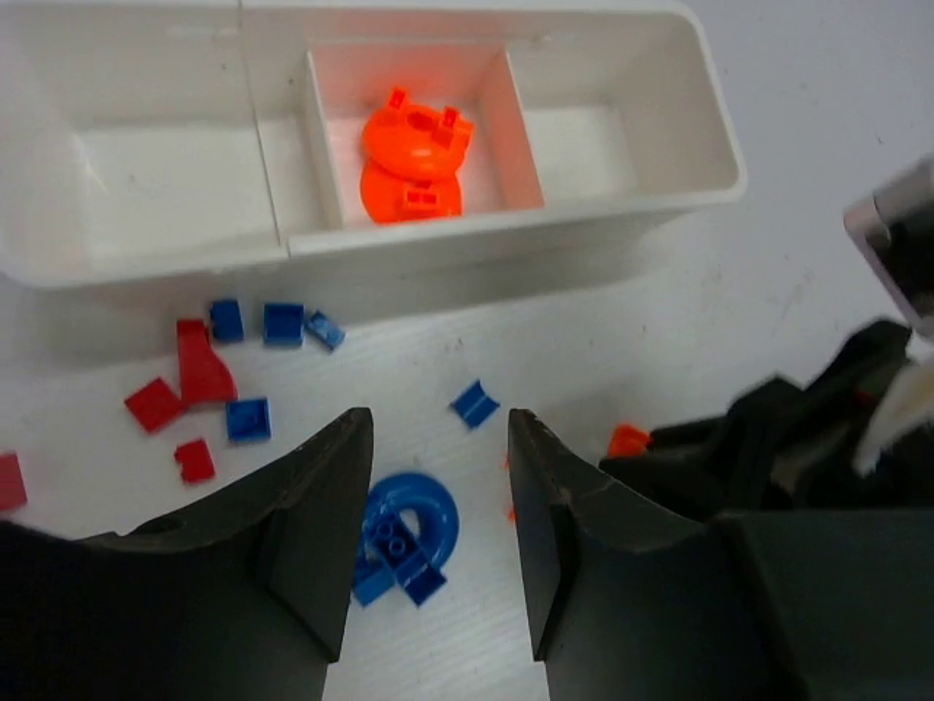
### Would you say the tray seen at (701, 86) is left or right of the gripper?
right

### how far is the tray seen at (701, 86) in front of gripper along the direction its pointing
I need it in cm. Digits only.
18.0

